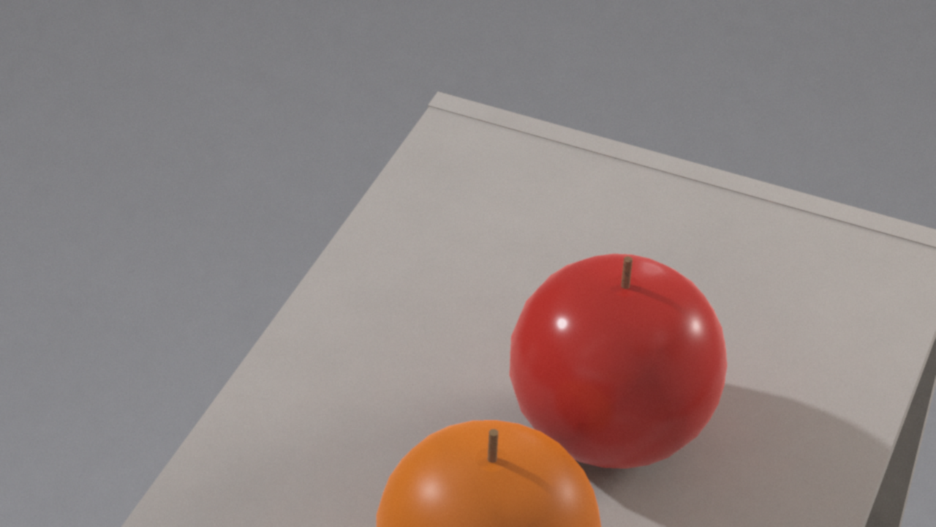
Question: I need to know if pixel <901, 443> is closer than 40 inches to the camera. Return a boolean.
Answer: True

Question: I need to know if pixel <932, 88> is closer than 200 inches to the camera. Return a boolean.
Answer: True

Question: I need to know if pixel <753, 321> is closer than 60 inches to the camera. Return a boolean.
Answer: True

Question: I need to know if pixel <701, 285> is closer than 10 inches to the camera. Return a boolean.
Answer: False

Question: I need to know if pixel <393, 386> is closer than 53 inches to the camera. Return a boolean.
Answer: True

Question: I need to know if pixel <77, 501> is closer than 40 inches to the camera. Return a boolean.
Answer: False

